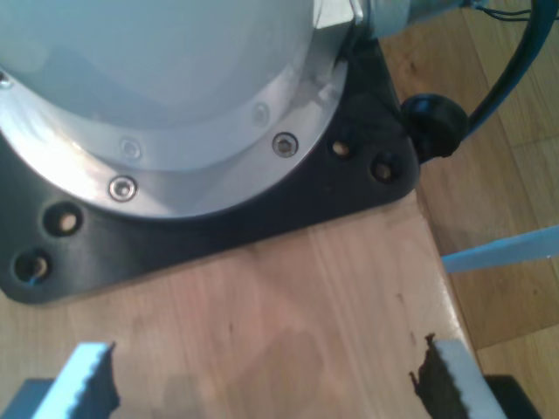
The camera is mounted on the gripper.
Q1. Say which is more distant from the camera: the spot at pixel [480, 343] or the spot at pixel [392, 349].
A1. the spot at pixel [480, 343]

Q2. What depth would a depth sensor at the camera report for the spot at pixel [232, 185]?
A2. 6 inches

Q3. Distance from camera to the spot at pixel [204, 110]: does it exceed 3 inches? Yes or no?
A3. yes

